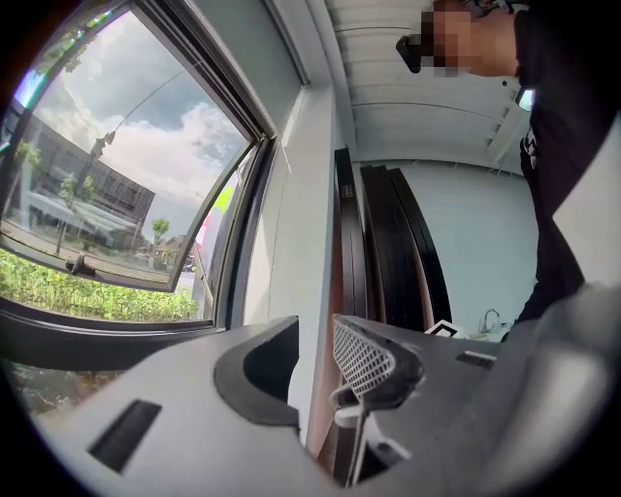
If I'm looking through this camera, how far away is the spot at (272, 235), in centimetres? Approx. 45.3 centimetres.
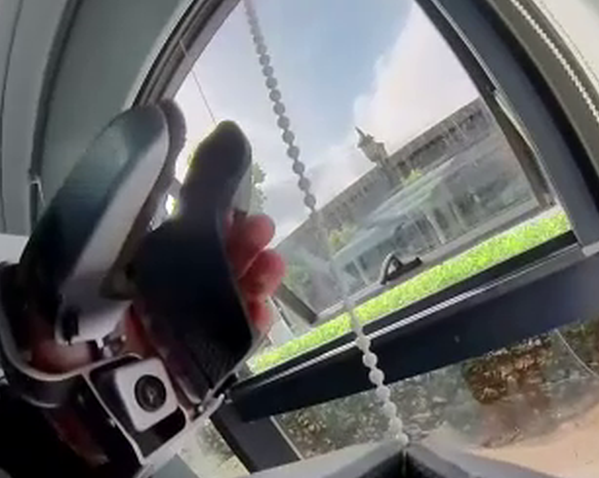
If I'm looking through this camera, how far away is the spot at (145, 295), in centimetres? Approx. 14.8 centimetres.
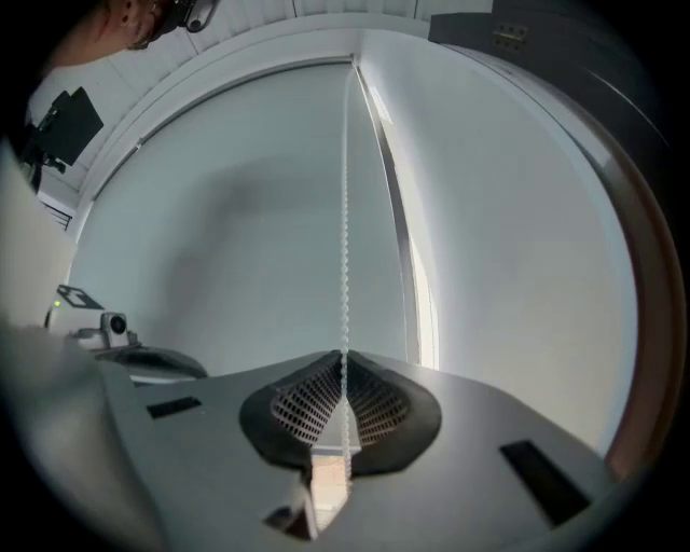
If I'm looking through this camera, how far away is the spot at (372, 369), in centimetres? Approx. 8.0 centimetres.
